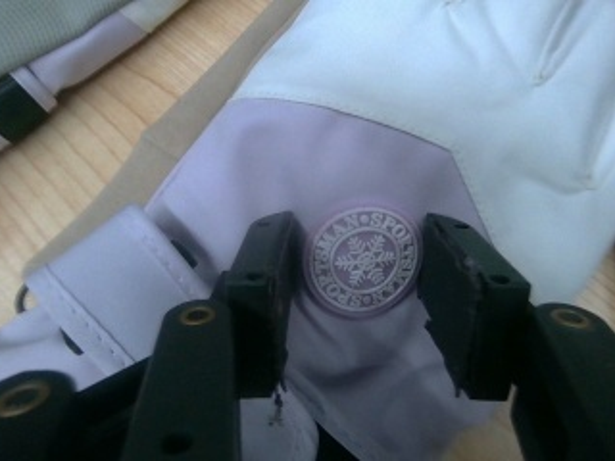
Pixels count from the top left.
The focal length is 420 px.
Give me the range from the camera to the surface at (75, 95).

156 millimeters

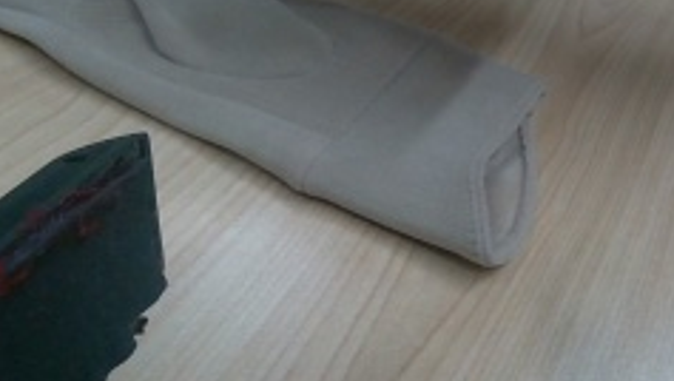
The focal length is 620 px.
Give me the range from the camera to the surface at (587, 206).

178 millimeters

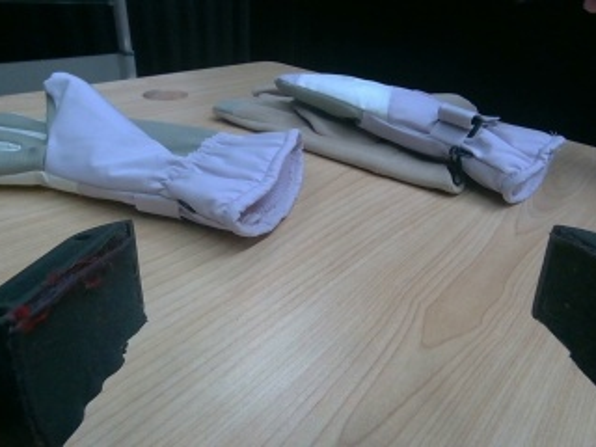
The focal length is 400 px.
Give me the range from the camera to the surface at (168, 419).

134 millimeters

